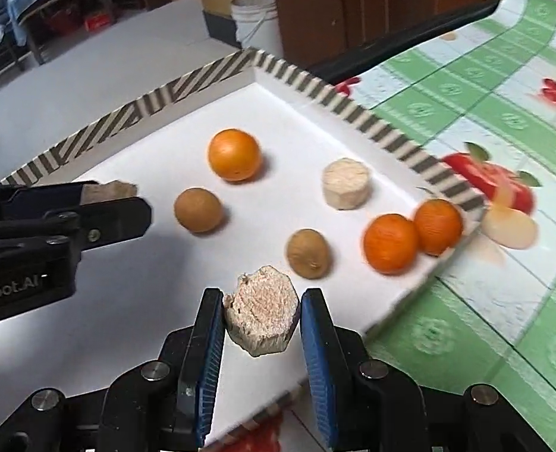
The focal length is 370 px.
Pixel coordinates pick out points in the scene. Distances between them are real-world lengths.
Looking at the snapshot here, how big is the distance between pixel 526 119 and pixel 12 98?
3.414 metres

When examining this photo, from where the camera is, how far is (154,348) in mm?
179

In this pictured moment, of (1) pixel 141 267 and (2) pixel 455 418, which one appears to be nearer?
(2) pixel 455 418

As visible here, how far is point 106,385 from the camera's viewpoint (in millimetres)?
167

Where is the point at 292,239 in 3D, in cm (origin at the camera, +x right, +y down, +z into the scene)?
(0.8, 0.7, 19.1)

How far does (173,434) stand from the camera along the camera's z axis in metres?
0.067

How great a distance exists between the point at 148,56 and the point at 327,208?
2.518 m

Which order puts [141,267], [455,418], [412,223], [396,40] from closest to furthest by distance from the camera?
[455,418], [412,223], [141,267], [396,40]

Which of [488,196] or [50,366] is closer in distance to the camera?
[50,366]

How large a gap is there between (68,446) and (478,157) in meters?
0.288

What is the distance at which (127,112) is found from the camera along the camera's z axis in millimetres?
250

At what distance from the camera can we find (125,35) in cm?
265.9

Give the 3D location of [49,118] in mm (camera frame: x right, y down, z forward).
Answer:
(-1484, -692, 1975)

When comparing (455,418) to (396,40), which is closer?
(455,418)

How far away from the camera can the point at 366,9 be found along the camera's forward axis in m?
1.244

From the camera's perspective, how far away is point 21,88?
2451 millimetres

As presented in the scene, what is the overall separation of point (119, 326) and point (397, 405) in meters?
0.166

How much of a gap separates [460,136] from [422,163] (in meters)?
0.090

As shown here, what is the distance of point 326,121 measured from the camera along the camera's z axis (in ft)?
0.844

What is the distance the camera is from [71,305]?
19.6 centimetres

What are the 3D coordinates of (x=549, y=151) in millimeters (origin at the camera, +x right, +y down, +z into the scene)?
(226, -58, 239)

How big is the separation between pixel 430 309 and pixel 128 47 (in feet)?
9.674

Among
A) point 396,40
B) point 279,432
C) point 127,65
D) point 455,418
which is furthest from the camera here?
point 127,65
